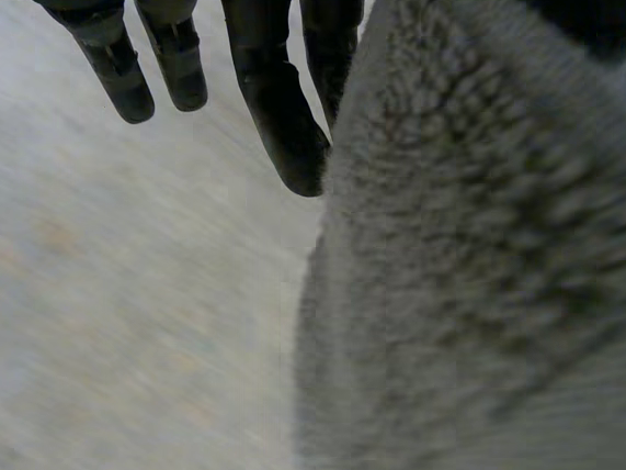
<question>Now determine: the spot at column 182, row 379 or the spot at column 311, row 242, which is farther from the camera?</question>
<answer>The spot at column 311, row 242.</answer>
<question>How far does the camera sit from the spot at column 31, row 40? Measure in meters.</question>
<answer>0.545m, roughly.</answer>
<question>Along the viewing direction, how far away is the spot at column 257, row 407? Measure in meters.</question>
<answer>It's 0.541m away.</answer>
